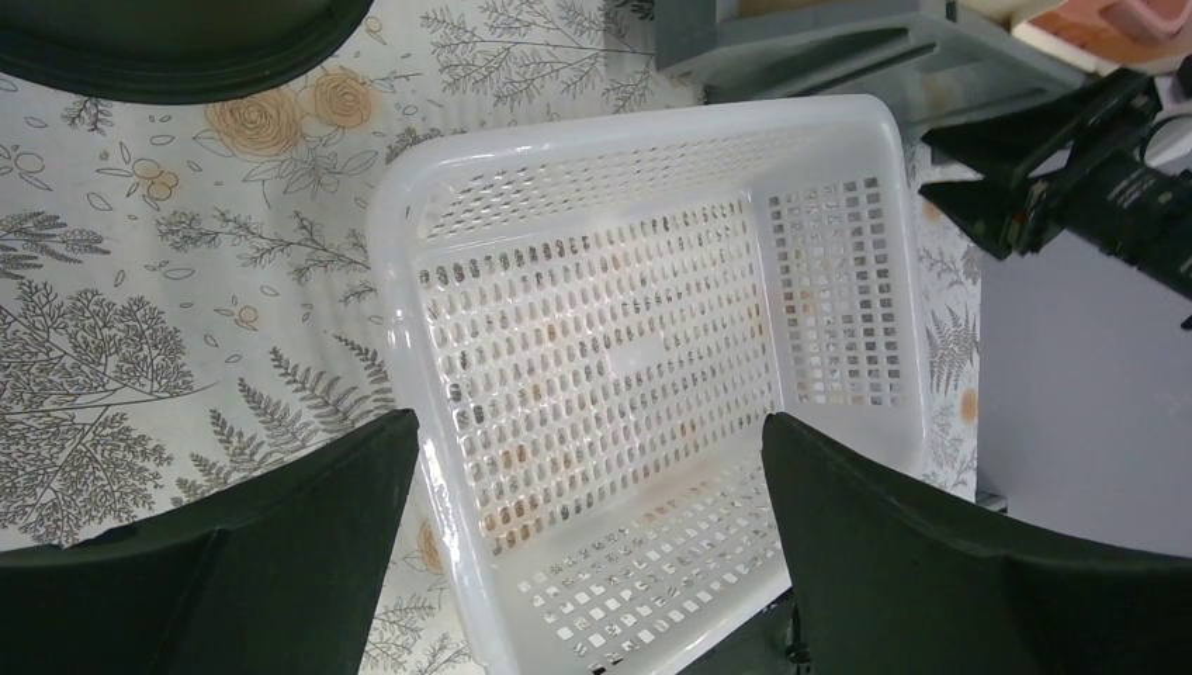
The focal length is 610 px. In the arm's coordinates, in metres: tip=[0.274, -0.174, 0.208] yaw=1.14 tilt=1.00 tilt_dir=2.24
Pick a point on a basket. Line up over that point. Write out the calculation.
Basket: pixel (643, 266)
Going straight down, the gripper lands at: (442, 388)
Error right in the image ≈ 0.176 m
Error up in the image ≈ 0.067 m
Image right, in the arm's axes = (cos(yaw), sin(yaw)) = (cos(1.14), sin(1.14)) = (0.418, 0.909)
Image up, in the arm's axes = (-sin(yaw), cos(yaw)) = (-0.909, 0.418)
Move = error right * image right + error up * image up = 0.176 * (0.418, 0.909) + 0.067 * (-0.909, 0.418) = (0.013, 0.188) m
Goal = tip + move = (0.274, -0.174) + (0.013, 0.188) = (0.287, 0.014) m
Length of the move = sqrt(0.013^2 + 0.188^2) = 0.188 m
Lined up before the move (within 0.02 m)? 0.188 >= 0.02, so no
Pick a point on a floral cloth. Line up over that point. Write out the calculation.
Floral cloth: pixel (191, 364)
Going straight down, the gripper lands at: (442, 388)
Error right in the image ≈ -0.078 m
Error up in the image ≈ 0.007 m
Image right, in the arm's axes = (cos(yaw), sin(yaw)) = (cos(1.14), sin(1.14)) = (0.418, 0.909)
Image up, in the arm's axes = (-sin(yaw), cos(yaw)) = (-0.909, 0.418)
Move = error right * image right + error up * image up = -0.078 * (0.418, 0.909) + 0.007 * (-0.909, 0.418) = (-0.039, -0.068) m
Goal = tip + move = (0.274, -0.174) + (-0.039, -0.068) = (0.235, -0.242) m
Length of the move = sqrt((-0.039)^2 + (-0.068)^2) = 0.078 m
Lined up before the move (within 0.02 m)? 0.078 >= 0.02, so no
